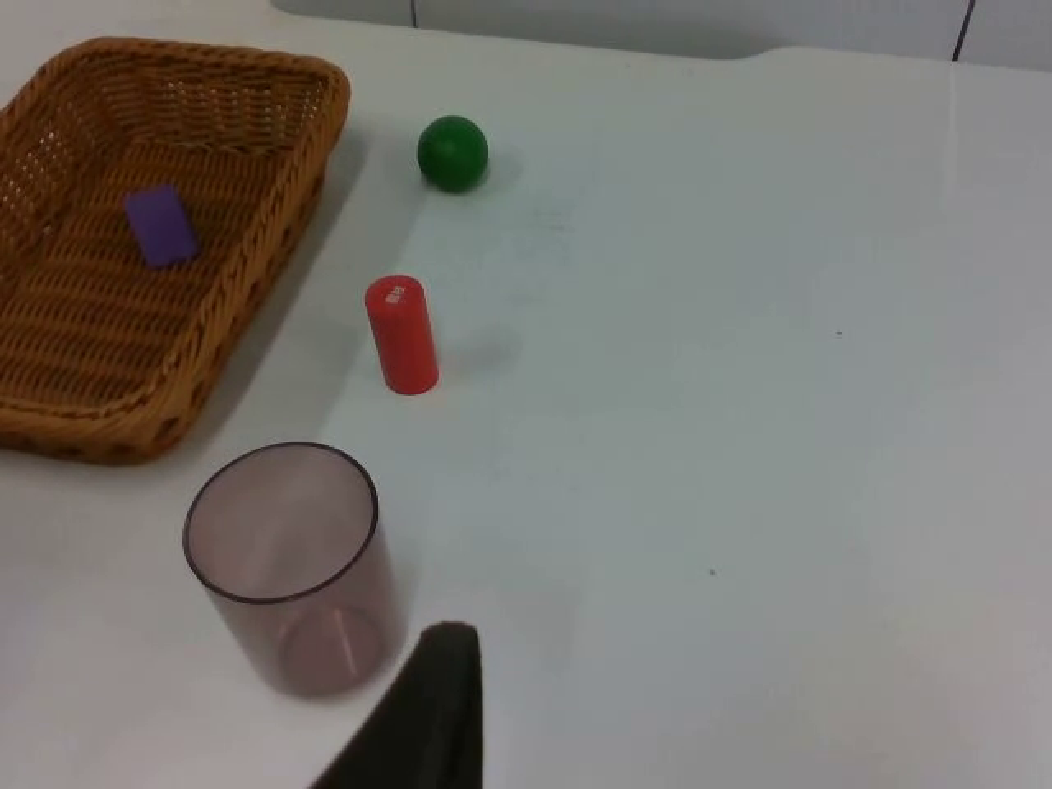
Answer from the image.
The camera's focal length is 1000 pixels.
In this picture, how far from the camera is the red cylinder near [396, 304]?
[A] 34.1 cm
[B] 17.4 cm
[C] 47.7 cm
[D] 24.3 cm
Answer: C
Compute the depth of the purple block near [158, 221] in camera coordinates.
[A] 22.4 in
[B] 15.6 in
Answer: A
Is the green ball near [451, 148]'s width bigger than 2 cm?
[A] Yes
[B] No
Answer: A
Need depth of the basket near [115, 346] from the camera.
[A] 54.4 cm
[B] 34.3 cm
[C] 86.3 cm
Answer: A
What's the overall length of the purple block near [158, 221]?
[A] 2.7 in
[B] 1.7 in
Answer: B
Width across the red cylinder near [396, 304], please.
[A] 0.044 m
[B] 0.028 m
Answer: B
